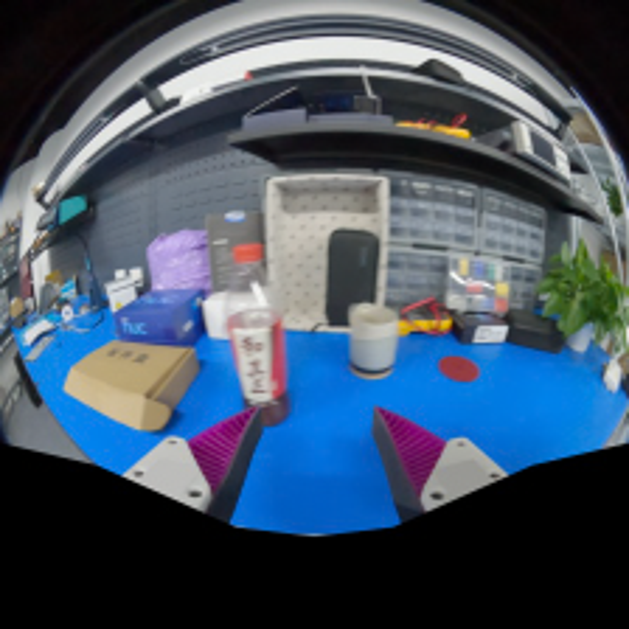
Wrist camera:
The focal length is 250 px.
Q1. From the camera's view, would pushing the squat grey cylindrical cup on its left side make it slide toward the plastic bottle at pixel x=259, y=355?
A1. no

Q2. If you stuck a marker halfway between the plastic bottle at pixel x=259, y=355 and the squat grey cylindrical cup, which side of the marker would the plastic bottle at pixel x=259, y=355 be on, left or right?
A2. left

